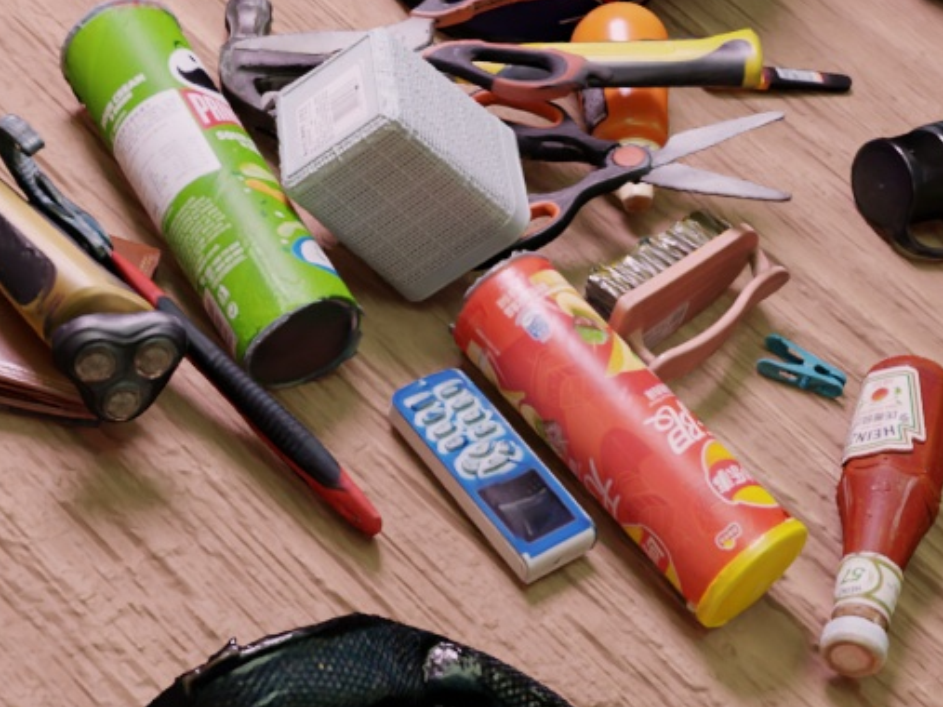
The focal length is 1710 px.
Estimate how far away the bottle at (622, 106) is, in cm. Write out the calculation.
Edge pixels: (595, 8), (649, 206)
Physical size across the view ≈ 13.0 cm
Size in the image = √((649 − 595)² + (206 − 8)²) = 205 px
Distance = focal length × physical size ÷ size in the image = 1710 × 13.0 ÷ 205 = 108.4 cm
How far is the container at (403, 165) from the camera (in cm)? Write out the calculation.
Edge pixels: (299, 77), (501, 252)
Physical size across the view ≈ 14.4 cm
Size in the image = √((501 − 299)² + (252 − 77)²) = 267 px
Distance = focal length × physical size ÷ size in the image = 1710 × 14.4 ÷ 267 = 92.2 cm
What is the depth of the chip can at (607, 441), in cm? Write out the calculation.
Edge pixels: (472, 284), (766, 590)
Physical size across the view ≈ 22.2 cm
Size in the image = √((766 − 472)² + (590 − 284)²) = 424 px
Distance = focal length × physical size ÷ size in the image = 1710 × 22.2 ÷ 424 = 89.5 cm
